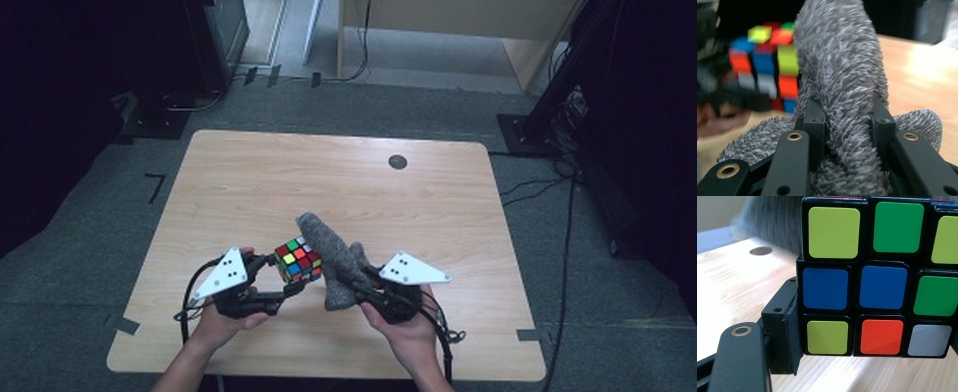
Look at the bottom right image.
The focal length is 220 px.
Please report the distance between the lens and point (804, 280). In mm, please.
80 millimetres
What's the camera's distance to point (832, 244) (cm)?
7.2 centimetres
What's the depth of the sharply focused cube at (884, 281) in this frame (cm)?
7.6 centimetres
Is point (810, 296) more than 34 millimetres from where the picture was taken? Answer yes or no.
yes
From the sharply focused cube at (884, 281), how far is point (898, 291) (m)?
0.007 metres
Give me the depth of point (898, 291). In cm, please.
7.7 centimetres
